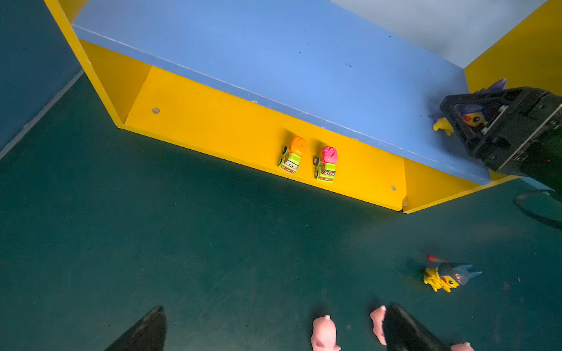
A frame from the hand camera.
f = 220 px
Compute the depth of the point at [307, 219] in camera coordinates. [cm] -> 34.4 cm
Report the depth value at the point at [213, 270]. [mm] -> 276 mm
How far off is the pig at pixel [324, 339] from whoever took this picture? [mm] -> 268 mm
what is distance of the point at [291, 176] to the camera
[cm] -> 35.5 cm
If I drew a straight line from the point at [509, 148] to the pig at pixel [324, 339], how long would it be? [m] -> 0.273 m
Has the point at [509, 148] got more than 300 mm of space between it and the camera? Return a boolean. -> false
